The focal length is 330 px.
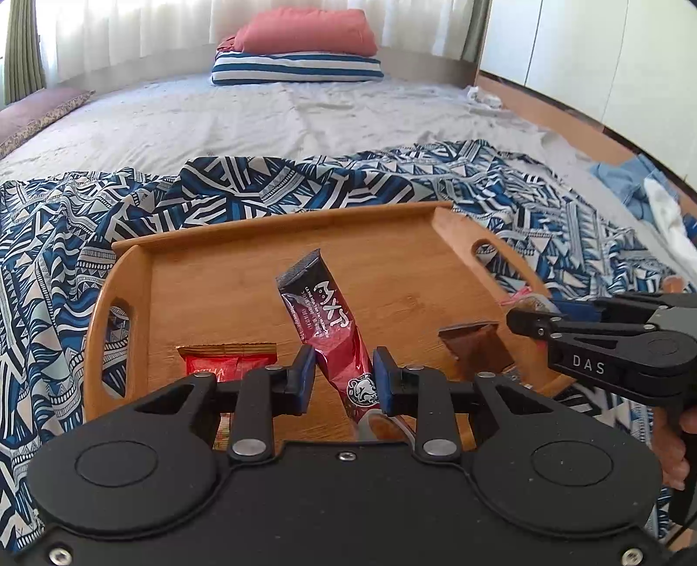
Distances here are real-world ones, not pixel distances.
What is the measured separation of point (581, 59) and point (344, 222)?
3.829ft

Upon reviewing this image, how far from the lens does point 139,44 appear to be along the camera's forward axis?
3.114ft

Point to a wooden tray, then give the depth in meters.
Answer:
(244, 279), 0.266 meters

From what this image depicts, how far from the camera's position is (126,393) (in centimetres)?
16.5

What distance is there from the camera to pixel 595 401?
0.205 m

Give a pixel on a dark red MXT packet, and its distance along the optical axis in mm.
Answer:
(325, 314), 164 mm

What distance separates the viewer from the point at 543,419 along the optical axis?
2.45 inches

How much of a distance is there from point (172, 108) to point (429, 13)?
133.2cm

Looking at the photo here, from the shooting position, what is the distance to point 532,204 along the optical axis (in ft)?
1.536

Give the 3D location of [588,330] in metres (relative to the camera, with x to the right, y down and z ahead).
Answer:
(0.124, 0.029, 0.132)

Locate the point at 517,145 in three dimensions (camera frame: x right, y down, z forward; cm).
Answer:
(43.9, -33.5, 71.0)

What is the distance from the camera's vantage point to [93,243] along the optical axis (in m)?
0.248

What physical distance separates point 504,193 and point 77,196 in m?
0.629

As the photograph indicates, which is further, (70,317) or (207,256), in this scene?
(207,256)

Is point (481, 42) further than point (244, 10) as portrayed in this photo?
Yes

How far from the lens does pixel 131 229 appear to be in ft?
0.922

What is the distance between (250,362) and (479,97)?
1330 mm

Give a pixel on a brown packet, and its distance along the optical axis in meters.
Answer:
(473, 344), 0.217 meters

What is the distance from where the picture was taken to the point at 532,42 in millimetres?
899

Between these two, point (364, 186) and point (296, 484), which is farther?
point (364, 186)

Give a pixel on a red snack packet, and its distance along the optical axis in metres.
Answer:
(227, 362), 0.174 metres
